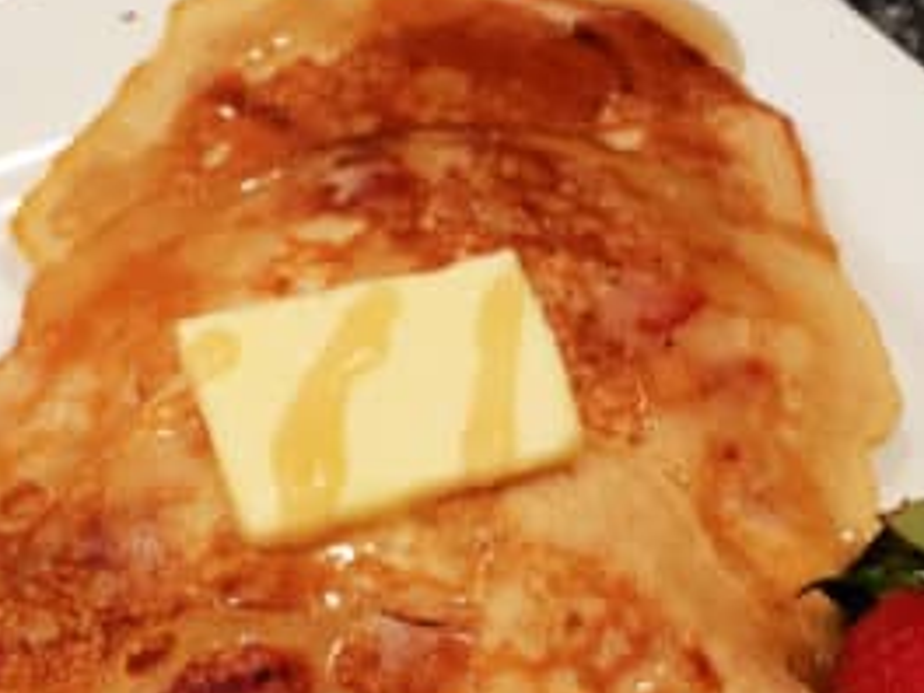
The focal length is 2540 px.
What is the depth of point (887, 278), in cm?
34.1
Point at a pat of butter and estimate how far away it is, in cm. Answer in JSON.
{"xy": [379, 393], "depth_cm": 29.3}
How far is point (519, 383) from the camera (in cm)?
29.3
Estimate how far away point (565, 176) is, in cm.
32.7
